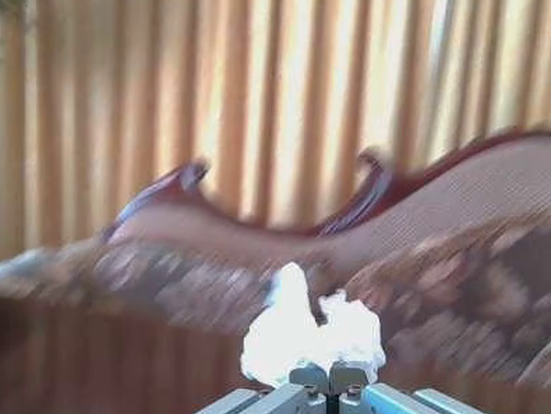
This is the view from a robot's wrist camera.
As for pixel (438, 113) and pixel (10, 280), the farther away is pixel (438, 113).
Pixel (438, 113) and pixel (500, 345) sit about 1.06 meters from each other.
The distance between the lens and pixel (500, 345) is 1.25 meters.
Pixel (194, 117) sits 2.38 meters from the camera.
Pixel (41, 29) sits 2.50 meters from the camera.
The camera is separated from pixel (437, 105) by 2.06 meters.
The camera's distance to pixel (198, 53) comes out to 2.34 meters.
